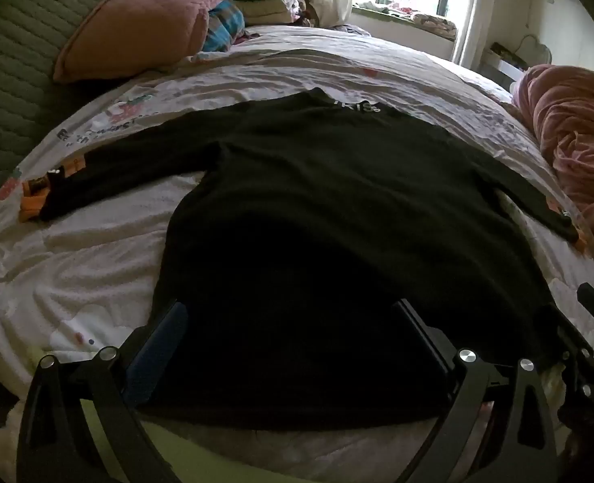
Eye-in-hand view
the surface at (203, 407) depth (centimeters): 12
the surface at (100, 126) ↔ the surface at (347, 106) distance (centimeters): 48
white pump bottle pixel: Not in frame.
